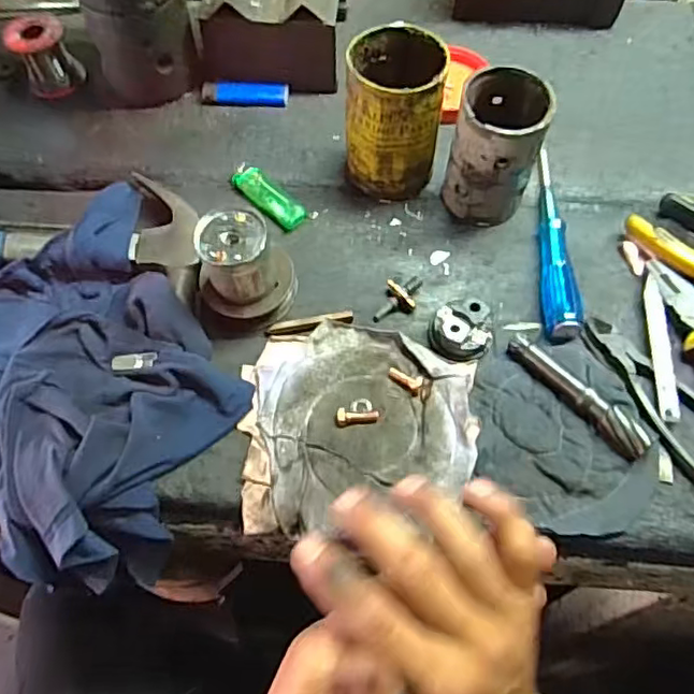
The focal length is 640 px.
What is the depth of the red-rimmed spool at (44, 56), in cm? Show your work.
Opposite edges: (22, 16), (64, 97)
Physical span ≈ 8.5 cm
Span in the image = √((64 − 22)² + (97 − 16)²) = 91 px
Depth = focal length × physical span ÷ span in the image = 640 × 8.5 ÷ 91 = 59.8 cm
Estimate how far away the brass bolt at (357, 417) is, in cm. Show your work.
Opposite edges: (335, 416), (379, 419)
Physical span ≈ 3.0 cm
Span in the image = √((379 − 335)² + (419 − 416)²) = 44 px
Depth = focal length × physical span ÷ span in the image = 640 × 3.0 ÷ 44 = 43.6 cm
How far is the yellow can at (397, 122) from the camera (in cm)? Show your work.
Opposite edges: (396, 21), (396, 200)
Physical span ≈ 14.5 cm
Span in the image = 200 − 21 = 179 px
Depth = focal length × physical span ÷ span in the image = 640 × 14.5 ÷ 179 = 51.8 cm
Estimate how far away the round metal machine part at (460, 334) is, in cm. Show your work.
Opposite edges: (427, 330), (492, 330)
Physical span ≈ 4.8 cm
Span in the image = 492 − 427 = 65 px
Depth = focal length × physical span ÷ span in the image = 640 × 4.8 ÷ 65 = 47.3 cm
